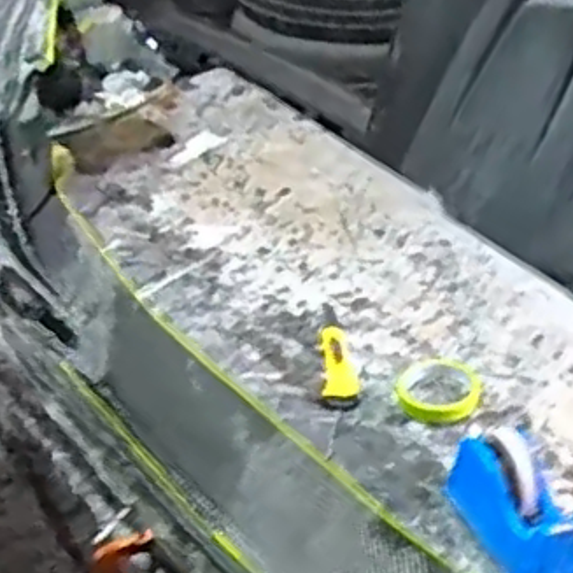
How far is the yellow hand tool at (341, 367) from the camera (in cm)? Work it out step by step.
Opposite edges: (338, 325), (341, 410)
Physical size parallel to the image plane: about 10.1 cm
Apparent size = sqrt((341 - 338)^2 + (410 - 325)^2) = 85 px
Focal length: about 990 px
Distance from the camera = focal length * physical size / apparent size = 990 * 10.1 / 85 = 117.6 cm
